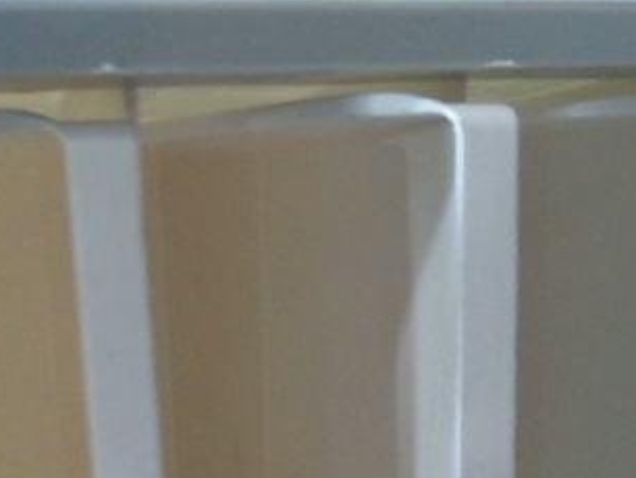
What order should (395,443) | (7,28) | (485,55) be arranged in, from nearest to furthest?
(7,28) → (485,55) → (395,443)

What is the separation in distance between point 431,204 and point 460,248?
0.01 meters

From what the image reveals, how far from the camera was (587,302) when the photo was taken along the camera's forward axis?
20.5 centimetres

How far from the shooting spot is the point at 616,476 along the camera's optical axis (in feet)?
0.68

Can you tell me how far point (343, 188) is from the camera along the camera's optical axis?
19.9cm

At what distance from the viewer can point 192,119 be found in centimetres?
15.9

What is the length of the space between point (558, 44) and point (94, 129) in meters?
0.08

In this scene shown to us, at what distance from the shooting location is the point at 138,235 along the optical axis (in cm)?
13.3

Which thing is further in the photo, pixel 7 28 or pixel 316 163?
pixel 316 163

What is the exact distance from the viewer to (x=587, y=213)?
0.646ft

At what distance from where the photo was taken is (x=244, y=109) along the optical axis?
0.503 ft

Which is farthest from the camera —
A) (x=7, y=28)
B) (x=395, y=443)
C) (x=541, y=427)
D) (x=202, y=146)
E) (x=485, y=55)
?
(x=202, y=146)

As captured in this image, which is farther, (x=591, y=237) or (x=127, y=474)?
(x=591, y=237)

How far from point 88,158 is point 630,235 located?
0.13 meters

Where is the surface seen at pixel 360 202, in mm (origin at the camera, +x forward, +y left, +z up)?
(190, -9, 8)

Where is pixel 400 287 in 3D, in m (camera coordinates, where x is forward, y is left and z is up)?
(0.174, -0.017, -0.011)

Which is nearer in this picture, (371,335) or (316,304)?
(371,335)

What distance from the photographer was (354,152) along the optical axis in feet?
0.63

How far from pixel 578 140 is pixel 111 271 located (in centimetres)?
10.9

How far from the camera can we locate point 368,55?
0.14 metres

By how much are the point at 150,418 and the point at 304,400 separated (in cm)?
9.9

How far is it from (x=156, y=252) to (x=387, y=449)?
0.07 meters

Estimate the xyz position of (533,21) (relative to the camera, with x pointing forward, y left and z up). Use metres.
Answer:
(0.149, -0.036, 0.037)
